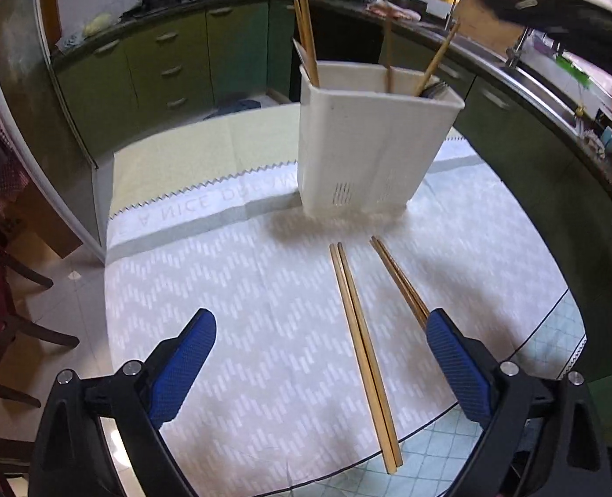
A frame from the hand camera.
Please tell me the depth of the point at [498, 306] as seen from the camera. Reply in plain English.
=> The camera is separated from the point at [498, 306] by 26.2 cm.
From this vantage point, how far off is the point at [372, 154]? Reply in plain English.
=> Looking through the camera, the point at [372, 154] is about 23.1 cm away.
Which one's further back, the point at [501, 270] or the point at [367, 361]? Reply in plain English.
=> Depth comparison of the point at [501, 270] and the point at [367, 361]: the farther is the point at [501, 270].
